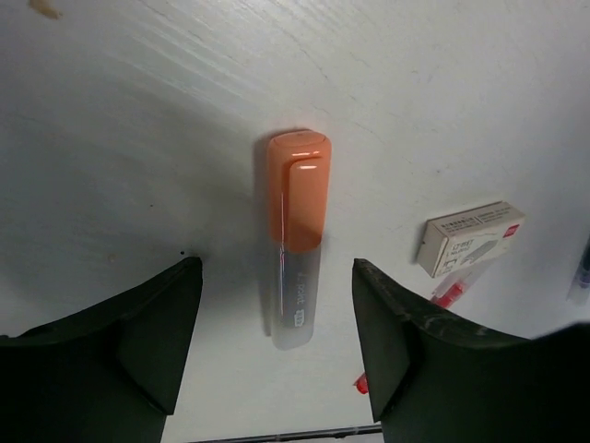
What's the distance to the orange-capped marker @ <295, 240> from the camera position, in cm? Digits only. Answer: 14.2
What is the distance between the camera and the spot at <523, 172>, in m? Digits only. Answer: 0.197
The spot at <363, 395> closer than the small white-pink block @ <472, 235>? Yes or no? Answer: No
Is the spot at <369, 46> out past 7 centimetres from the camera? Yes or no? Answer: Yes
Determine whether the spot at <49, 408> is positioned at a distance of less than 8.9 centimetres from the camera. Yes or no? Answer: Yes
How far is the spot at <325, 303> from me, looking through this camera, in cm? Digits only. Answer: 20.1
